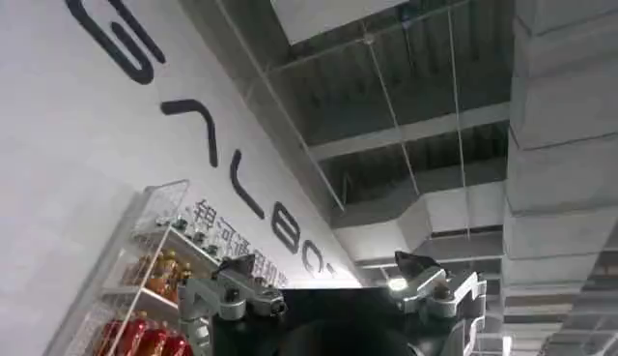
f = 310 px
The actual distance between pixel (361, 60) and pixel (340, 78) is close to 0.19 meters.
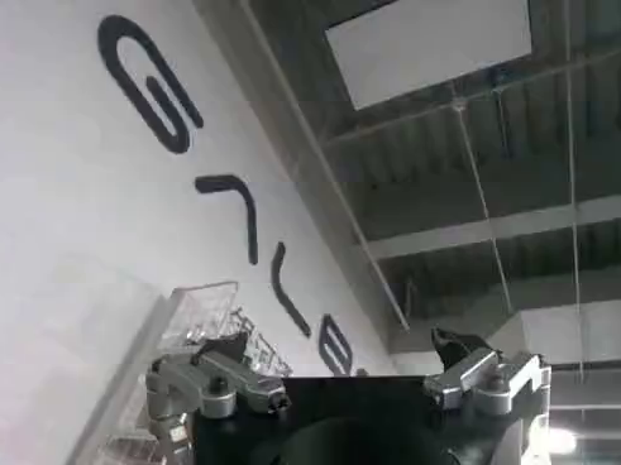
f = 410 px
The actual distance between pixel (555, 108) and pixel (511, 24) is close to 0.69 meters.
